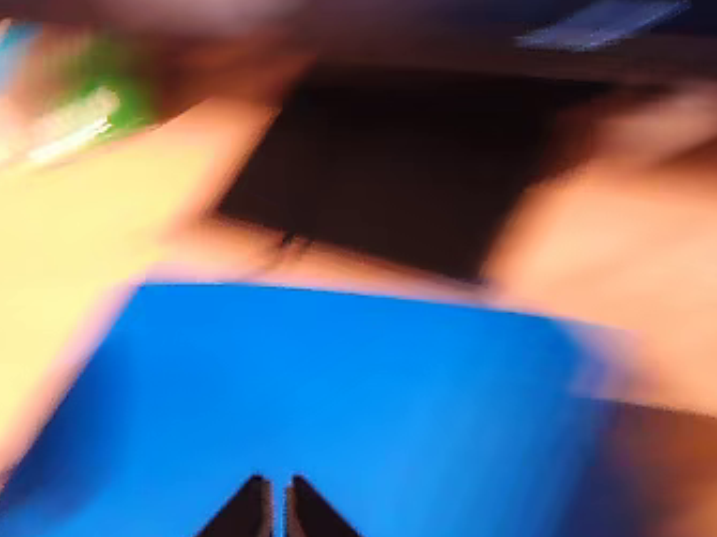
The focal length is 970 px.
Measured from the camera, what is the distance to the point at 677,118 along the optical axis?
446 mm

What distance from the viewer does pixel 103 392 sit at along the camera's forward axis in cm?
33.2

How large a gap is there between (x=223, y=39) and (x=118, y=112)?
21.5 cm

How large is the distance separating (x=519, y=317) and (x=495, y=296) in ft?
0.454

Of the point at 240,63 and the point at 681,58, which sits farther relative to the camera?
the point at 240,63

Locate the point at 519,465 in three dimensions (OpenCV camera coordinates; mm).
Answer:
(41, 51, 257)

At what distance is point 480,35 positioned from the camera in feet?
1.147

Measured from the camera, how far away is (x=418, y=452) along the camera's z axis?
0.270m

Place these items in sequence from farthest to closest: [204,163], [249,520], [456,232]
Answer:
1. [204,163]
2. [456,232]
3. [249,520]

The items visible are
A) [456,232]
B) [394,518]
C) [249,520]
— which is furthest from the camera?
[456,232]

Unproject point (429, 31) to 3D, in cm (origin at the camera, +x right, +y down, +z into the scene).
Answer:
(2.5, -8.7, 36.2)

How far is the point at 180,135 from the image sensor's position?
0.595 metres

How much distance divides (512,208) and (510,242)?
0.062ft

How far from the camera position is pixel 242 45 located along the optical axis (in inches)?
17.19

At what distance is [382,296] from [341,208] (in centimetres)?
19.0

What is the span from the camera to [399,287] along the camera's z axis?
17.75 inches

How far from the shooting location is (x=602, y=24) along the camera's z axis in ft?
1.034

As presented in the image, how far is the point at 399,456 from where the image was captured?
0.890ft

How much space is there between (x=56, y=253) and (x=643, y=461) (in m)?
0.365

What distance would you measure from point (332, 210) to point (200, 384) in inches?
7.78

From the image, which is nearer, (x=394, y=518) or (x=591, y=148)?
(x=394, y=518)

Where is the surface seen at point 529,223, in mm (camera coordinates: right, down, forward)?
(75, -20, 443)

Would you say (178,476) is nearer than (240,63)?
Yes
